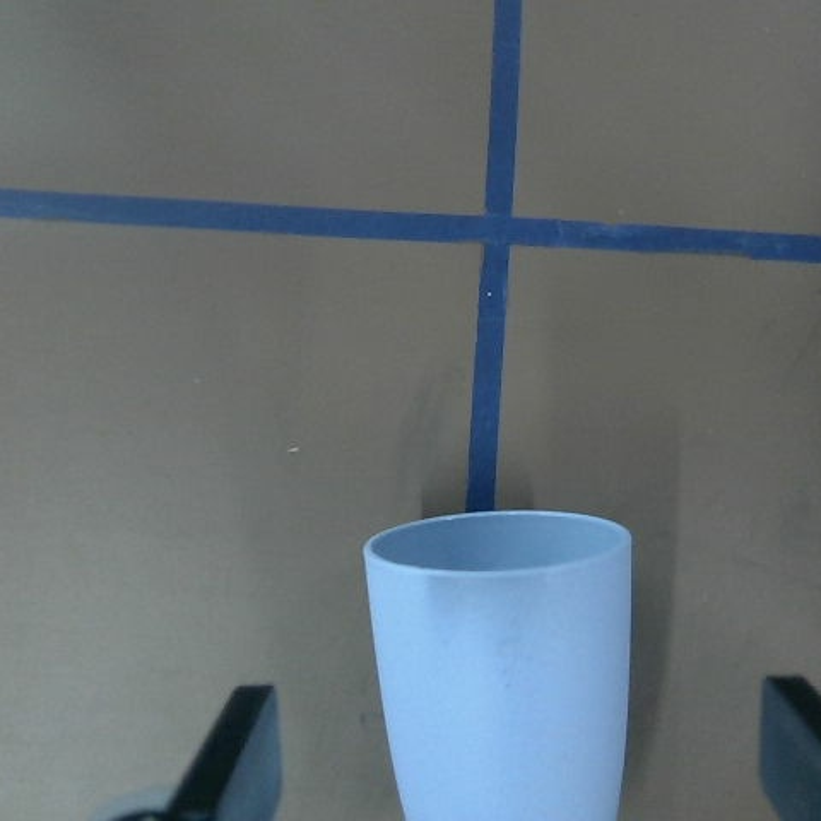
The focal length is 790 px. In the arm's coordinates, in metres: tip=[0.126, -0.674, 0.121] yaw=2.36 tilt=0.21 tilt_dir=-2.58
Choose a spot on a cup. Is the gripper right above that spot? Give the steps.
Cup: at (502, 667)
Going straight down, the gripper lands at: (496, 656)
Gap right in the picture ~ 0.001 m
Gap up in the picture ~ -0.004 m
Picture right, in the arm's axes = (cos(yaw), sin(yaw)) = (cos(2.36), sin(2.36)) = (-0.710, 0.704)
Picture up, in the arm's axes = (-sin(yaw), cos(yaw)) = (-0.704, -0.710)
Move = gap right * picture right + gap up * picture up = 0.001 * (-0.710, 0.704) + (-0.004) * (-0.704, -0.710) = (0.002, 0.004) m
Goal = tip + move = (0.126, -0.674) + (0.002, 0.004) = (0.128, -0.670) m
Distance to move = sqrt(0.002**2 + 0.004**2) = 0.004 m
Lined up (within 0.02 m)? 0.004 < 0.02, so yes
